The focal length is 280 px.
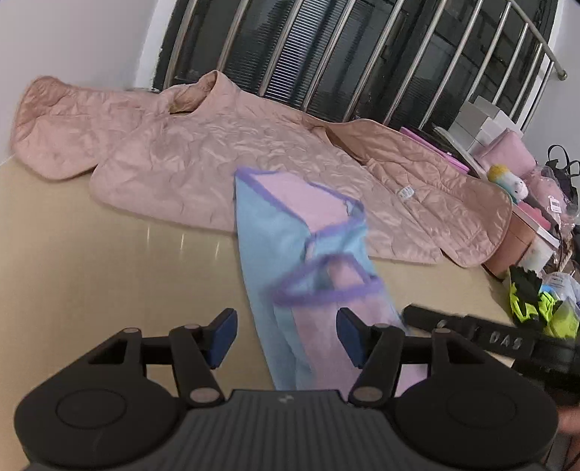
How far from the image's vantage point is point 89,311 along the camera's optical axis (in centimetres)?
15.4

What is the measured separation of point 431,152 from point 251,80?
521 mm

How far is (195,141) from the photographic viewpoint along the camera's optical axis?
16.26 inches

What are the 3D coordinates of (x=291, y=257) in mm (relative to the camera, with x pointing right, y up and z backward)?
(2, -21, -271)

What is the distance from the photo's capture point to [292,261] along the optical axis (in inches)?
10.50

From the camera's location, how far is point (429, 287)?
1.112 ft

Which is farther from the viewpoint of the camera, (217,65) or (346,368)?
(217,65)

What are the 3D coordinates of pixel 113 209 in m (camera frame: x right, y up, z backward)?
(-0.178, 0.028, -0.243)

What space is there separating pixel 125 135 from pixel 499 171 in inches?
30.03

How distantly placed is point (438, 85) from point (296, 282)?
0.883 meters

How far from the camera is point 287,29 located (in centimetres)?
59.1

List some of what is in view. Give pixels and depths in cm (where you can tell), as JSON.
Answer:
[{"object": "black-and-yellow glove", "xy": [531, 294]}, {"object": "glossy beige tabletop", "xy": [112, 267], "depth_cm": 19.2}, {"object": "small plush toy", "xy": [510, 183], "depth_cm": 49.5}, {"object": "pink quilted jacket", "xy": [228, 159], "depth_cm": 40.3}]

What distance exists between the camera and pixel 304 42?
0.678m

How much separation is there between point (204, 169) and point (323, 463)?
35.7cm

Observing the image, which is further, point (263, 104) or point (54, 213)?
point (263, 104)

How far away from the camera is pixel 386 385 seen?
0.062 meters

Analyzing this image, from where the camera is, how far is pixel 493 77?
71.8cm

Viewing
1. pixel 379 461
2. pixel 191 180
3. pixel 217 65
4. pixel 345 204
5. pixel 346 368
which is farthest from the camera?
pixel 217 65
